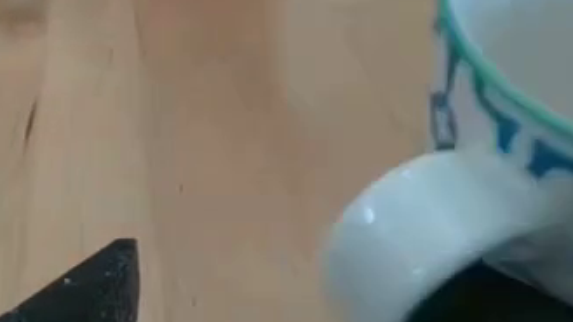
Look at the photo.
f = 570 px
does the spot at pixel (319,207) sit closer to the lens than the spot at pixel (108,105) does
A: Yes
B: No
Answer: A
I'd like the distance from the camera to the spot at pixel (479,108).
A: 41 mm
B: 58 mm
C: 83 mm
D: 119 mm
Answer: C
Measure the spot at pixel (479,108) to the spot at pixel (108,105), straight line.
A: 105 mm
B: 350 mm
C: 191 mm
Answer: C
In this photo, does the spot at pixel (328,195) lie less than 100 mm from the point the shot was taken from?
A: No
B: Yes
Answer: A
